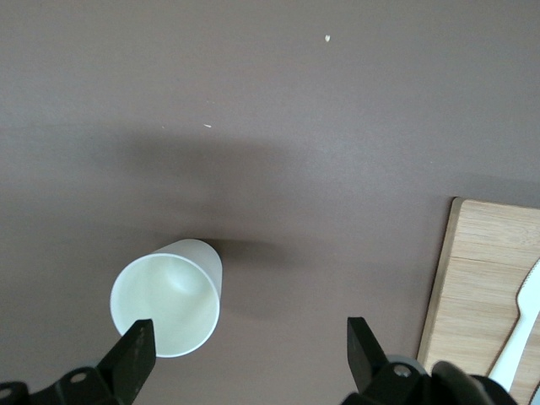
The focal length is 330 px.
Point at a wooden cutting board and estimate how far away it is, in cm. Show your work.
Position in the image: (490, 252)
Opposite edges: (435, 279), (515, 297)
Size in the image = sqrt((515 - 435)^2 + (297 - 279)^2) = 82 px
Actual size: about 7.1 cm
Depth = focal length * actual size / size in the image = 330 * 7.1 / 82 = 28.6 cm
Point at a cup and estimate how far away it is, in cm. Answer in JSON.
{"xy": [170, 287], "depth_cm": 29.7}
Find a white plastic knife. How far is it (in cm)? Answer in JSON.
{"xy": [503, 371], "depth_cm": 29.7}
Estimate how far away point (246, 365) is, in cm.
31.4
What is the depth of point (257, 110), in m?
0.282
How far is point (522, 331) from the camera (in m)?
0.291
